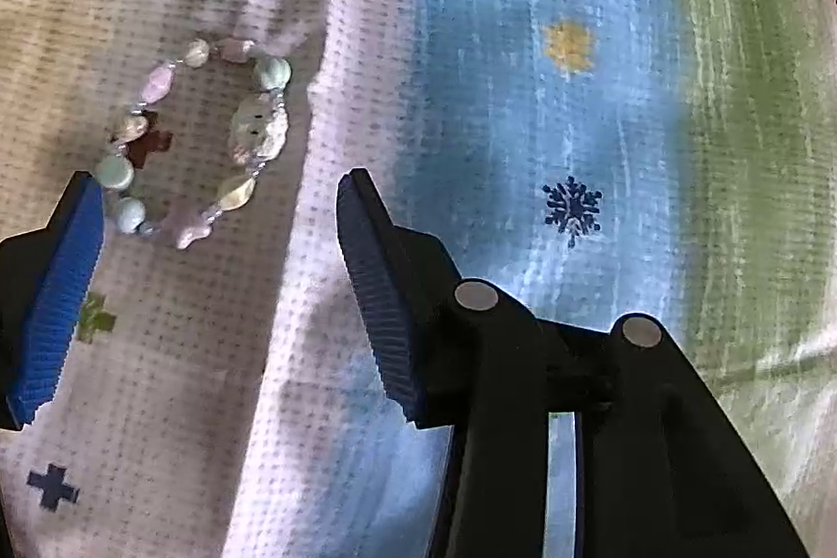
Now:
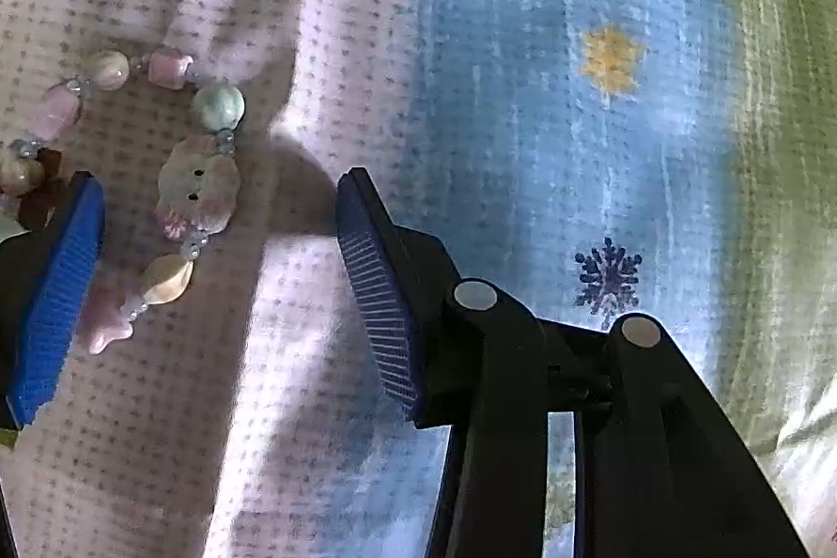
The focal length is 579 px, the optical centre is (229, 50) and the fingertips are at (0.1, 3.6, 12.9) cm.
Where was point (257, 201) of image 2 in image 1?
[298, 136]
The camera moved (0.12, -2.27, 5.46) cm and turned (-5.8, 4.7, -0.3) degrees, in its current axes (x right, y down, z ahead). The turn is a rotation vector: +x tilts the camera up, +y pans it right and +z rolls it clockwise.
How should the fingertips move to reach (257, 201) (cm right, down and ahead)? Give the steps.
Same point in image 1: (298, 136)
Lens distortion: small
Corrected for the turn = (298, 136) rotated by (5.8, -4.7, 0.3) degrees = (249, 77)
Parallax in y = 77 - 201 = -124 px
Pixels from centre = 77 - 50 = 27 px
Depth = (focal length * move down - pixels from centre * move ahead) / parallax = (579 * (-2.27) - 27 * 5.46) / (-124) = (-1314.33 - 147.42) / (-124) = -1461.75 / (-124) = 11.8 cm
Right of the camera = (x - centre x) * depth / focal length = (257 - 229) * 11.8 / 579 = 0.6 cm
Down from the camera = (y - centre y) * depth / focal length = (201 - 50) * 11.8 / 579 = 3.1 cm
Offset = (right, down, depth) - fingertips = (0.6, 3.1, 11.8) - (0.1, 3.6, 12.9) = (0.5, -0.5, -1.1) cm
Between the fingers? yes
